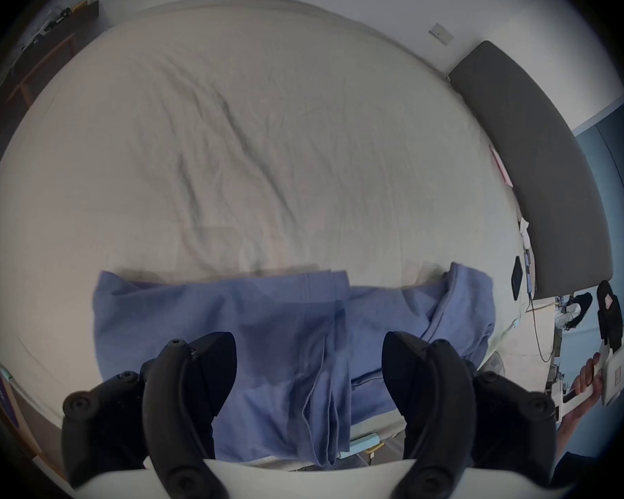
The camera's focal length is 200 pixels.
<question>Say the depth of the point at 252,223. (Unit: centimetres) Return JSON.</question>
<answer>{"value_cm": 16.9}</answer>
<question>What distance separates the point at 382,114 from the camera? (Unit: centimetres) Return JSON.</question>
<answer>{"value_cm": 28.6}</answer>
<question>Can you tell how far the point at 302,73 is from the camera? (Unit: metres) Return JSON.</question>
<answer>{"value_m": 0.245}</answer>
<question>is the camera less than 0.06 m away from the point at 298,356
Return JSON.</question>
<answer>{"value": false}</answer>
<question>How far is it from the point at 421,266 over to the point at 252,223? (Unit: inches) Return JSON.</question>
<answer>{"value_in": 8.3}</answer>
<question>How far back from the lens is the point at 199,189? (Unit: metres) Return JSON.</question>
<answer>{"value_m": 0.157}</answer>
